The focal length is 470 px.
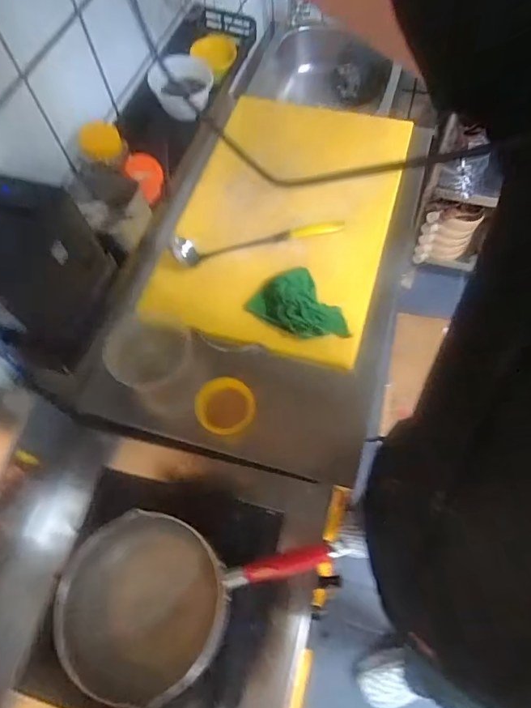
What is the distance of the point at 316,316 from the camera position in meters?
0.81

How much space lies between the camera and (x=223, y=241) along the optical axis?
3.465 ft

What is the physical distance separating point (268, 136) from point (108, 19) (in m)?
0.36

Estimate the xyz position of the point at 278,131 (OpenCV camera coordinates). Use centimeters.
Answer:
(2.7, -47.3, 99.4)

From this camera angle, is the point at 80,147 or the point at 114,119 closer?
the point at 80,147

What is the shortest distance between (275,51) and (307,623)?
1.31m

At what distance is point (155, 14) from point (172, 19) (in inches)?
1.38

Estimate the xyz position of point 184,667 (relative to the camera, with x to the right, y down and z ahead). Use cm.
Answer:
(-9.6, 37.3, 58.1)

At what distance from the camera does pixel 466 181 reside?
124.8 centimetres

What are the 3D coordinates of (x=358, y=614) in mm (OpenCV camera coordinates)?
(254, 709, 1312)

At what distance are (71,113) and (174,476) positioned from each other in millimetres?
624

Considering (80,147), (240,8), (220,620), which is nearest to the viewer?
(220,620)

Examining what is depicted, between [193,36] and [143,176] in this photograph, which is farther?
[193,36]

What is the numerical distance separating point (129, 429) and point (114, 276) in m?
0.25

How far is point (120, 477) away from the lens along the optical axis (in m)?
0.74

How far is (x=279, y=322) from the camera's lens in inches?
31.90

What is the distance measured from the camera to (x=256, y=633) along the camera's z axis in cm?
64.7

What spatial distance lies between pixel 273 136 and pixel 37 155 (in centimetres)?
49.6

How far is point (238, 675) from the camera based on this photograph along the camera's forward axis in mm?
616

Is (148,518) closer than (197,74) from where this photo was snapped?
Yes

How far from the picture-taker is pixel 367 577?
133.0cm

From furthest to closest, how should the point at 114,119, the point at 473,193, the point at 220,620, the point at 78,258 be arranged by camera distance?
the point at 473,193 > the point at 114,119 > the point at 78,258 > the point at 220,620

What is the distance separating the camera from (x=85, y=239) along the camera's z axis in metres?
0.63
